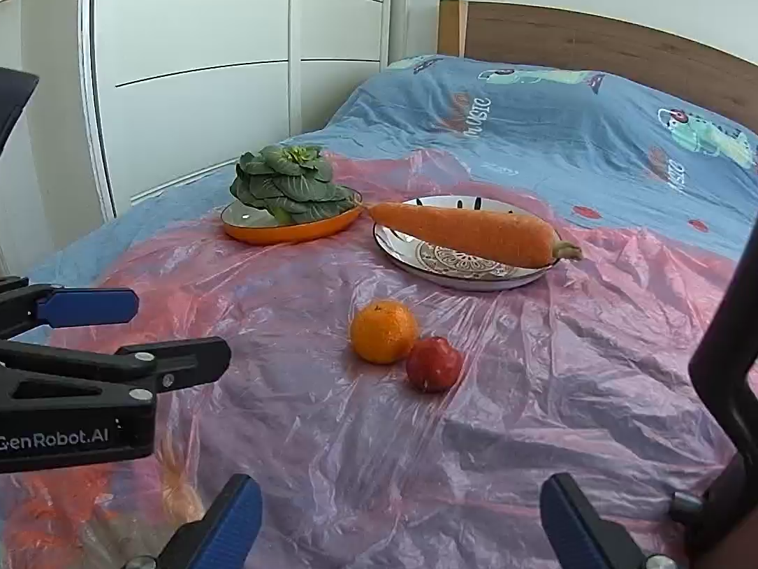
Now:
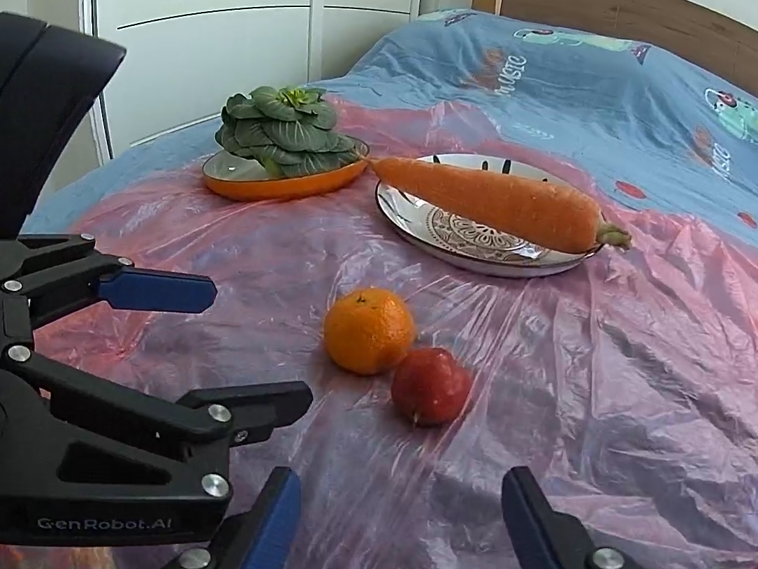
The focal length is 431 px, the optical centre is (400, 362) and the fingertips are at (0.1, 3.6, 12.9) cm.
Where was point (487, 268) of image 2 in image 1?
[467, 285]
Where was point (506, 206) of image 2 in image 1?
[478, 236]
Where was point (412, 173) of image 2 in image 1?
[401, 215]
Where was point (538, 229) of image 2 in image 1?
[505, 252]
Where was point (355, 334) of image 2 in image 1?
[375, 333]
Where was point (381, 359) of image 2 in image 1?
[395, 350]
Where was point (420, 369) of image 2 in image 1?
[425, 350]
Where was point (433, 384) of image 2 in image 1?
[436, 359]
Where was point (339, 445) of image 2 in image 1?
[372, 407]
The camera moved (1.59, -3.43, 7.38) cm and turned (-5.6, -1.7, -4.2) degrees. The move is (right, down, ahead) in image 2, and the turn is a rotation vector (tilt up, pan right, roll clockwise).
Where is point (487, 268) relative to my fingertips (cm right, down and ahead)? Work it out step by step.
In image 1: (467, 285)
Lens distortion: small
Corrected for the turn = (467, 285) rotated by (5.6, 1.7, 4.2) degrees = (489, 246)
Disparity in y = 246 − 268 = -22 px
Pixels from centre = 246 − 362 = -116 px
Depth = (focal length × move down − pixels from centre × move ahead) / disparity = (431 × (-3.43) − (-116) × 7.38) / (-22) = (-1478.33 − (-856.08)) / (-22) = -622.25 / (-22) = 28.3 cm
Right of the camera ≈ 5.9 cm
Down from the camera ≈ -6.4 cm
Offset = (right, down, depth) − fingertips = (5.9, -6.4, 28.3) − (0.1, 3.6, 12.9) = (5.8, -10.0, 15.4) cm
Between the fingers? no
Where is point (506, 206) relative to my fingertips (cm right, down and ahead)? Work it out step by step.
In image 1: (478, 236)
Lens distortion: too large to triangulate
Depth by eye ≈ 29.3 cm
Right of the camera ≈ 7.7 cm
Down from the camera ≈ -11.4 cm
Offset = (right, down, depth) − fingertips = (7.7, -11.4, 29.3) − (0.1, 3.6, 12.9) = (7.6, -15.0, 16.4) cm
Between the fingers? no
